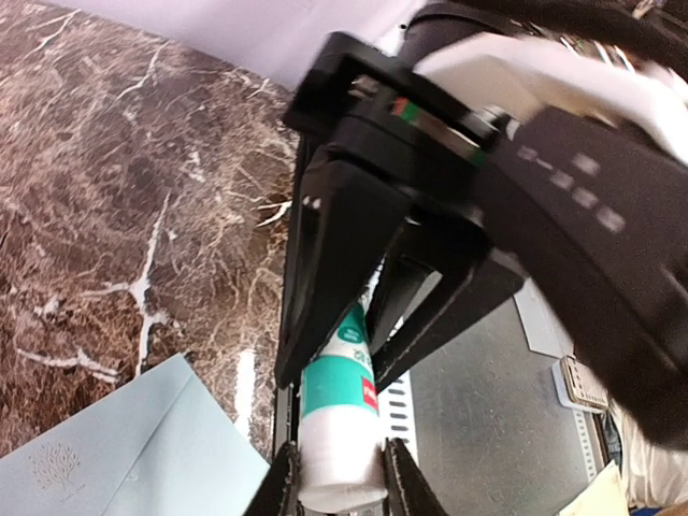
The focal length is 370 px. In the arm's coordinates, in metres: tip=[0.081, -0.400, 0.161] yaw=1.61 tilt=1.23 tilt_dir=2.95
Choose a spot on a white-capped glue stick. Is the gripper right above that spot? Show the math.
White-capped glue stick: pixel (340, 429)
Going straight down, the gripper lands at: (344, 455)
Error right in the image ≈ -0.007 m
Error up in the image ≈ 0.004 m
Image right, in the arm's axes = (cos(yaw), sin(yaw)) = (cos(1.61), sin(1.61)) = (-0.039, 0.999)
Image up, in the arm's axes = (-sin(yaw), cos(yaw)) = (-0.999, -0.039)
Move = error right × image right + error up × image up = -0.007 × (-0.039, 0.999) + 0.004 × (-0.999, -0.039) = (-0.004, -0.007) m
Target = tip + move = (0.081, -0.400) + (-0.004, -0.007) = (0.077, -0.407) m
Length of the move = √((-0.004)² + (-0.007)²) = 0.008 m
Lined up (within 0.02 m)? 0.008 < 0.02, so yes
